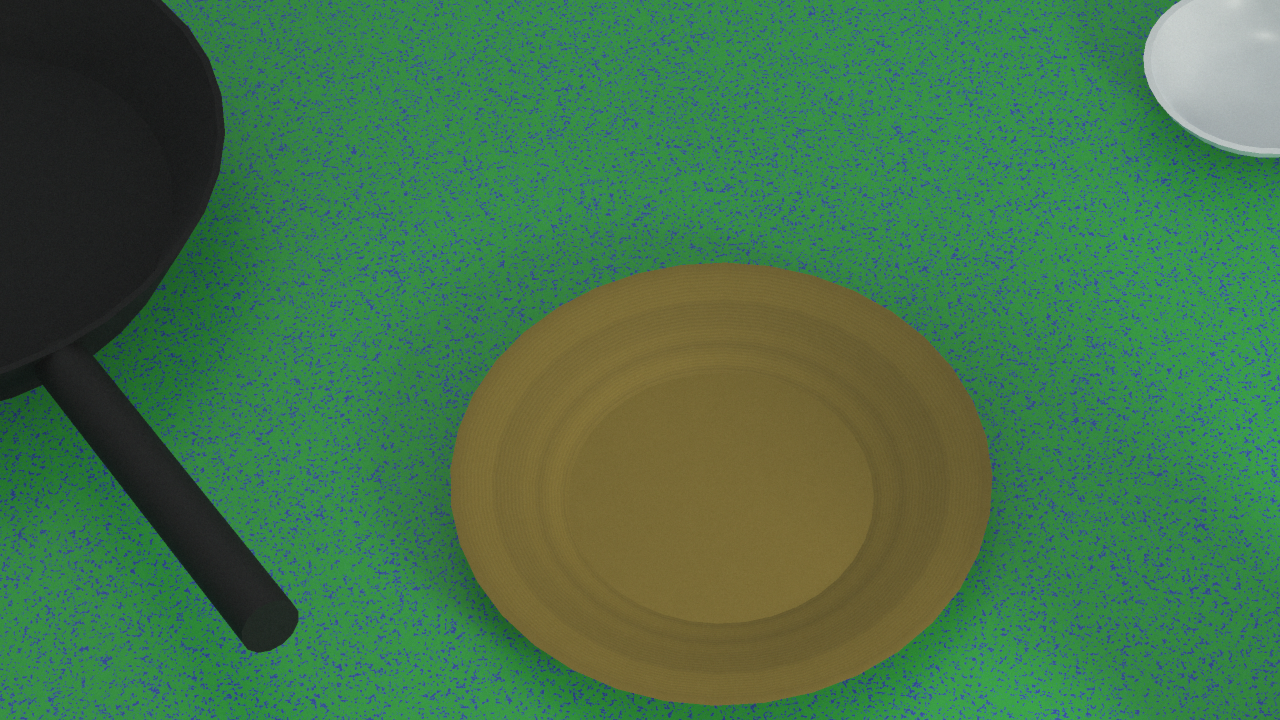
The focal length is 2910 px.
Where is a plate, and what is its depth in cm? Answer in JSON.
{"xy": [721, 484], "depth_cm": 109.7}
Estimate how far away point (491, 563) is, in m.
1.063
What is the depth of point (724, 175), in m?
1.197
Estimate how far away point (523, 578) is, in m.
1.062
